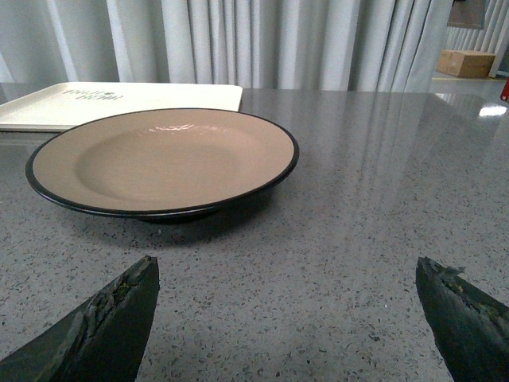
end effector tip to the wide grey-brown plate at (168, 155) distance	258 millimetres
